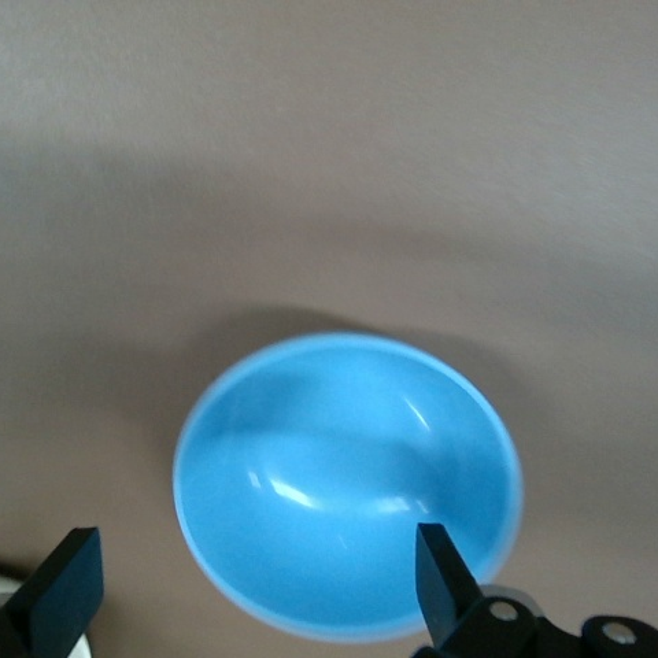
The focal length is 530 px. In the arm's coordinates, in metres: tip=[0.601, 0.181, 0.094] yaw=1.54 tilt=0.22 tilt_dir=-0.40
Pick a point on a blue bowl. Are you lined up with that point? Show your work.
Blue bowl: at (344, 480)
Going straight down, the gripper lands at: (288, 411)
Gap right in the picture ≈ 0.027 m
Gap up in the picture ≈ -0.038 m
Picture right, in the arm's axes = (cos(yaw), sin(yaw)) = (cos(1.54), sin(1.54)) = (0.031, 1.000)
Picture up, in the arm's axes = (-sin(yaw), cos(yaw)) = (-1.000, 0.031)
Move = gap right × picture right + gap up × picture up = 0.027 × (0.031, 1.000) + (-0.038) × (-1.000, 0.031) = (0.039, 0.026) m
Target = tip + move = (0.601, 0.181) + (0.039, 0.026) = (0.640, 0.207) m
Length of the move = √(0.039² + 0.026²) = 0.047 m
Lined up (within 0.02 m)? 0.047 ≥ 0.02, so no
